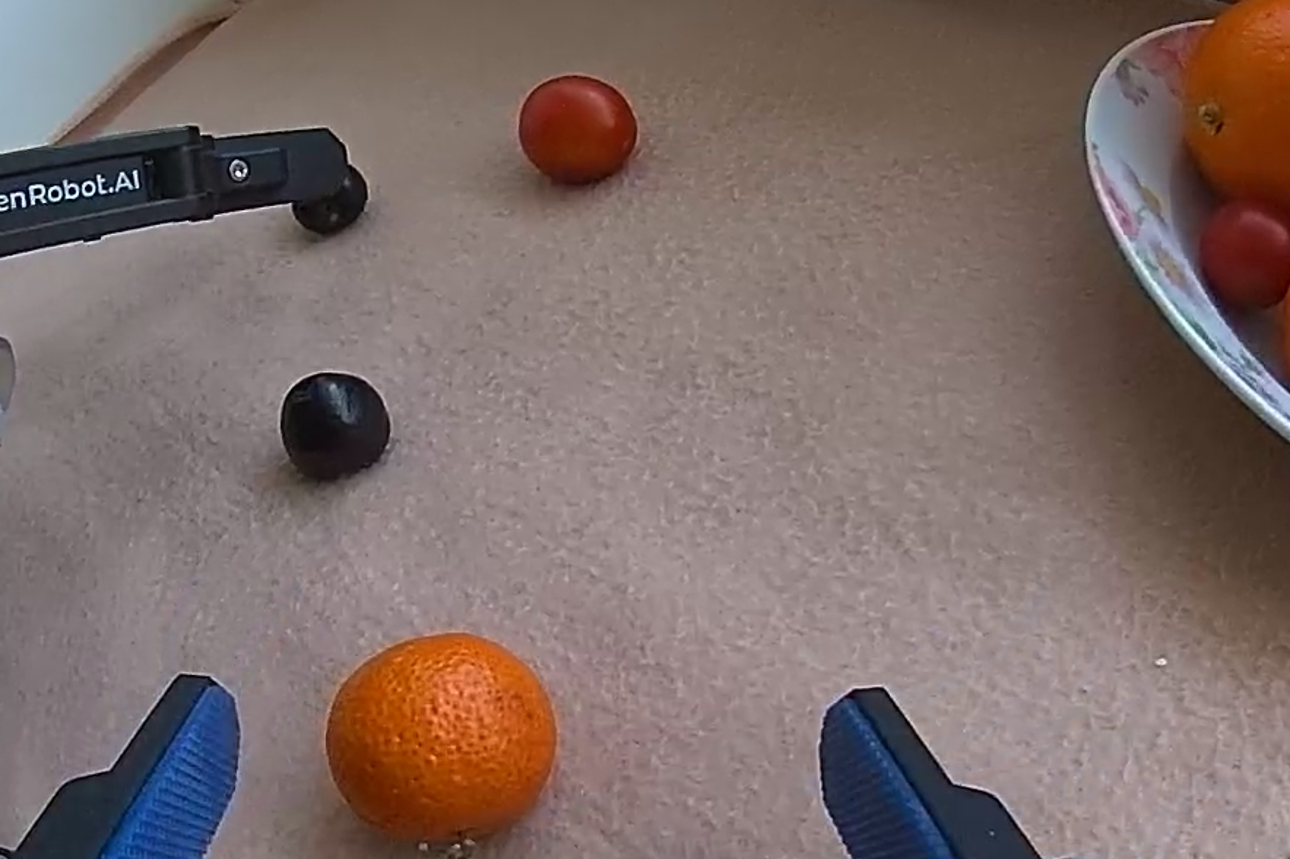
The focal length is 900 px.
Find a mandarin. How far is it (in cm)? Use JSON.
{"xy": [441, 737], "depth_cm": 12.7}
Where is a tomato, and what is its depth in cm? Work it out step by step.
Location: (577, 127)
Opposite edges: (516, 130), (637, 130)
Apparent span = 637 - 516 = 121 px
Physical span ≈ 3.4 cm
Distance from the camera = focal length · physical span / apparent span = 900 · 3.4 / 121 = 25.3 cm
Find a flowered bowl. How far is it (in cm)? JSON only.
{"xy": [1122, 149], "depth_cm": 16.5}
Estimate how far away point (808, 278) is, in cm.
20.2
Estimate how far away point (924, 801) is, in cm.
8.3
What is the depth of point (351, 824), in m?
0.15
